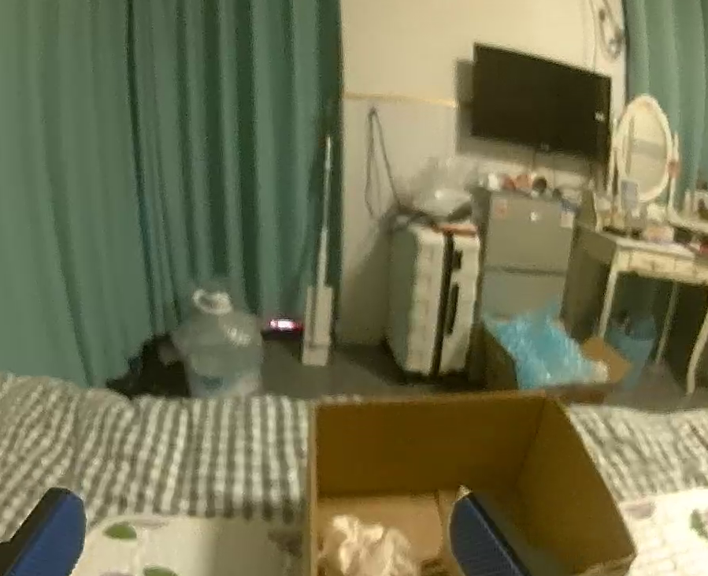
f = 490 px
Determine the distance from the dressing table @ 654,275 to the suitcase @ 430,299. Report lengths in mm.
1067 mm.
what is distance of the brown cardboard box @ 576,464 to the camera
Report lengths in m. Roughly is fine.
0.35 m.
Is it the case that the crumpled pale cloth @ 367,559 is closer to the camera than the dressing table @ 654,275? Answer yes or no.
Yes.
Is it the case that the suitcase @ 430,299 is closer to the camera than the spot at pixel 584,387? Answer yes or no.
No.
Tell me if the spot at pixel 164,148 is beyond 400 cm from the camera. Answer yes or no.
No.
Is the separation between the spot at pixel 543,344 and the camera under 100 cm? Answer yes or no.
No.
